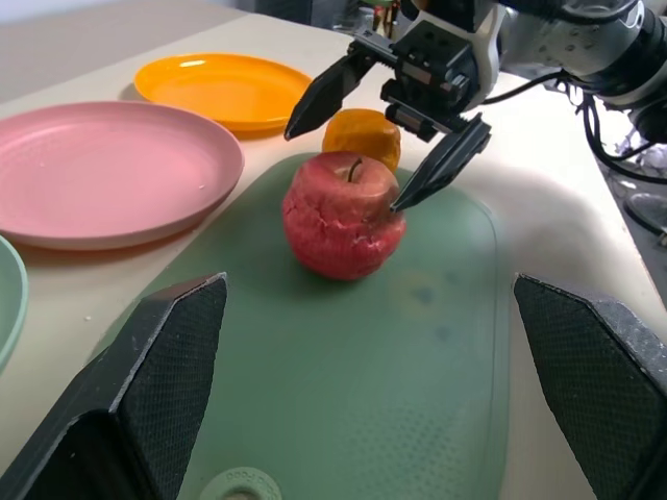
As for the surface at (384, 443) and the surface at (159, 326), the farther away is the surface at (384, 443).
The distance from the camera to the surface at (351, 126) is 0.312 meters.
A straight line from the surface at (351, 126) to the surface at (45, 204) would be 0.220 meters long.
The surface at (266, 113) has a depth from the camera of 0.442 meters.
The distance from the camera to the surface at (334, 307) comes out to 0.246 meters.
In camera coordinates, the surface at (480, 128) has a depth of 0.229 meters.
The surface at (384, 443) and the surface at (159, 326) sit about 0.151 meters from each other.
